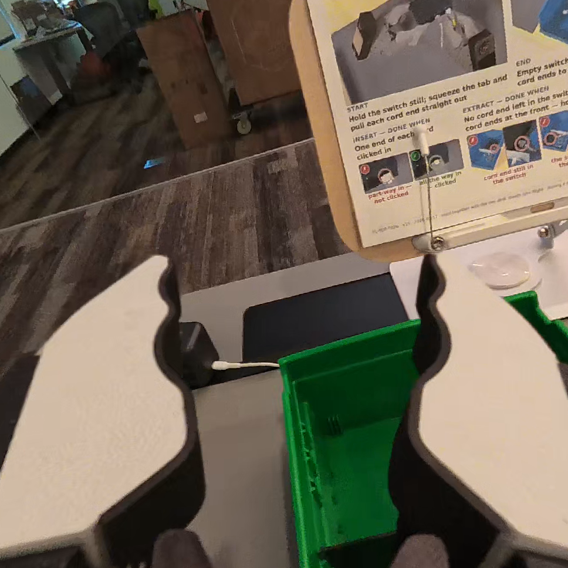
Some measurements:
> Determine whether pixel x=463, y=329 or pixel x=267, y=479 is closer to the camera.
Pixel x=463, y=329
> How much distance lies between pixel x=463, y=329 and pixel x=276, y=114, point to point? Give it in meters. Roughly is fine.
3.5 m
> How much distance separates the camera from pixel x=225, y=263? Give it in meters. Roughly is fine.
2.1 m
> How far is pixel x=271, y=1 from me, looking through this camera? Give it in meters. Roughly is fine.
2.7 m
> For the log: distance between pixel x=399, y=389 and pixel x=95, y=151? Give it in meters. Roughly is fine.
4.0 m
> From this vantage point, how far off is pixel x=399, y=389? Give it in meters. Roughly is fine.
0.4 m
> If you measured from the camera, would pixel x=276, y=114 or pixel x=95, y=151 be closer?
Pixel x=276, y=114
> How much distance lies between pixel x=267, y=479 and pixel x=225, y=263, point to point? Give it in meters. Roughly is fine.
1.7 m
